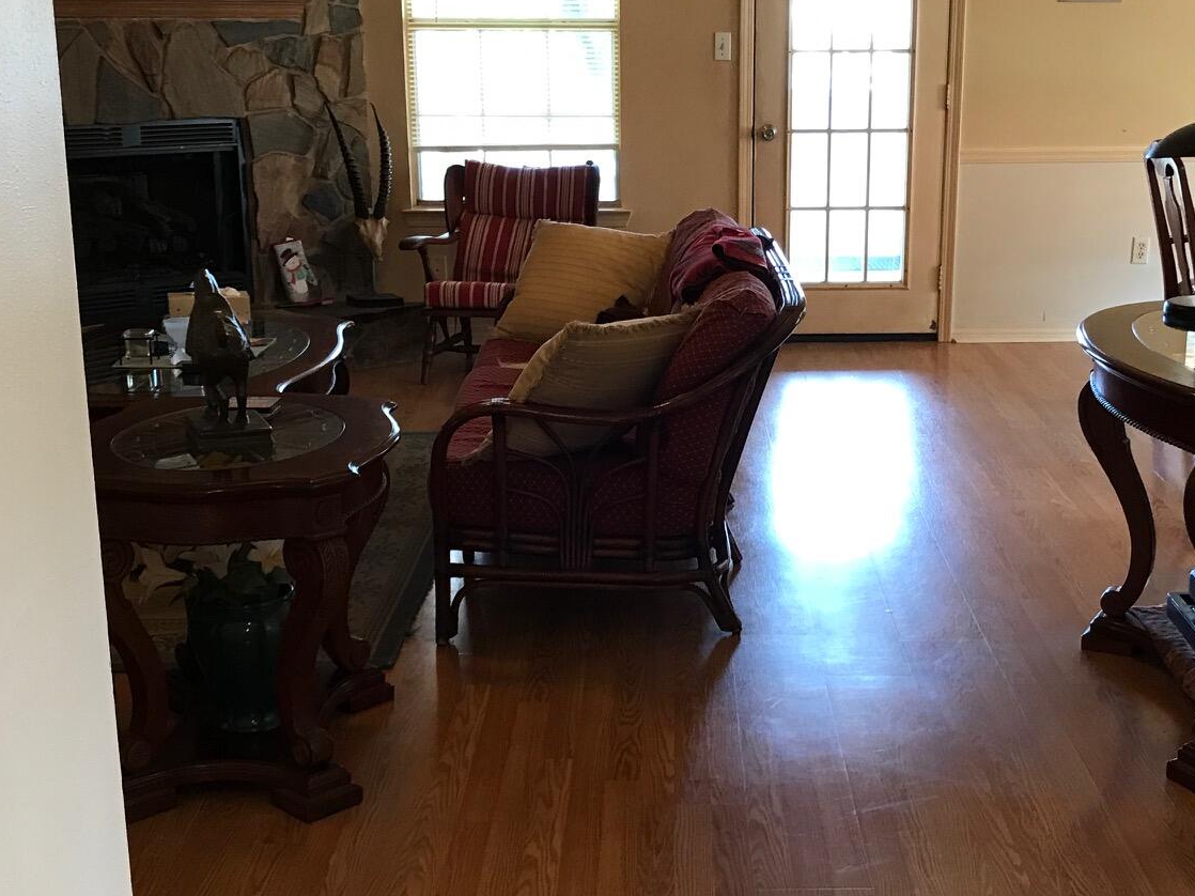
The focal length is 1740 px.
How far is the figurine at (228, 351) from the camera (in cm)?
322.5
